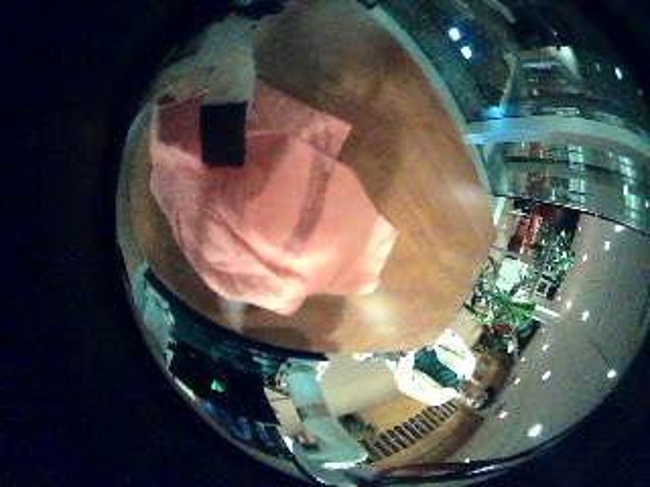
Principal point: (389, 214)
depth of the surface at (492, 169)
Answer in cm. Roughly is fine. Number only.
106
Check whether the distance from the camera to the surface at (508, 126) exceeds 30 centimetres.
yes
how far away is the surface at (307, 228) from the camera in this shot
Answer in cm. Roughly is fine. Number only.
15
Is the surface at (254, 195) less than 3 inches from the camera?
no
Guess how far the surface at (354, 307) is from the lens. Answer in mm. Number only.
268
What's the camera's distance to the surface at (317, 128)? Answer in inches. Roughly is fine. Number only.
7
